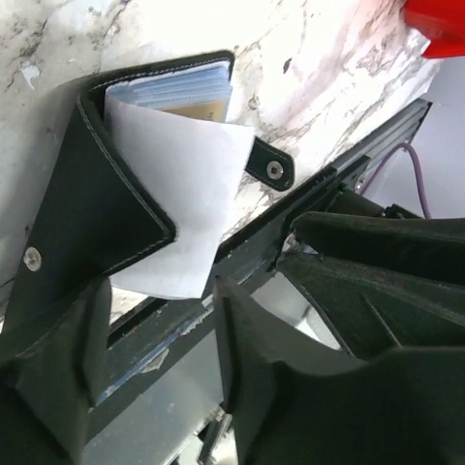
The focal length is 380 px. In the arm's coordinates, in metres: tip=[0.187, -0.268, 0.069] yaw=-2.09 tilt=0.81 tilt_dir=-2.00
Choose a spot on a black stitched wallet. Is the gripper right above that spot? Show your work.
Black stitched wallet: pixel (101, 223)
Going straight down, the gripper lands at: (77, 217)
Offset right in the picture ~ -0.008 m, ignoring height (the point only appears right of the landing spot because of the viewpoint)
Offset up in the picture ~ 0.026 m
Picture right, in the arm's axes = (cos(yaw), sin(yaw)) = (cos(-2.09), sin(-2.09)) = (-0.496, -0.868)
Picture up, in the arm's axes = (-sin(yaw), cos(yaw)) = (0.868, -0.496)
Move = offset right * picture right + offset up * picture up = -0.008 * (-0.496, -0.868) + 0.026 * (0.868, -0.496) = (0.027, -0.006) m
Goal = tip + move = (0.187, -0.268) + (0.027, -0.006) = (0.214, -0.274) m
Length of the move = sqrt(0.027**2 + (-0.006)**2) = 0.028 m
Lined up (within 0.02 m)? 0.028 >= 0.02, so no
